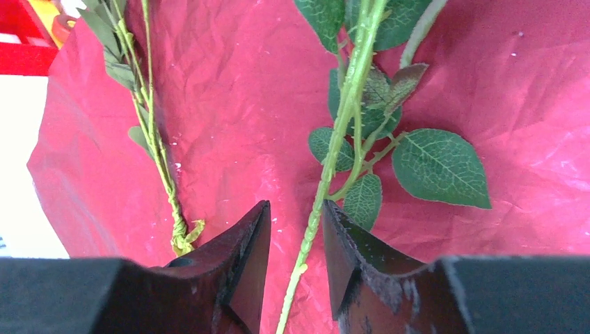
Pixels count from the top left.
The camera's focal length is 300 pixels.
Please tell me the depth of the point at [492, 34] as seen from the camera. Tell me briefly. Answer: Roughly 111 millimeters.
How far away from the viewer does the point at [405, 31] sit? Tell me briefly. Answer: 123 millimeters.
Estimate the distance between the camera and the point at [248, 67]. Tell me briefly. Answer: About 179 millimeters.
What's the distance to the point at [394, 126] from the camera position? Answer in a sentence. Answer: The point at [394, 126] sits about 136 millimeters away.
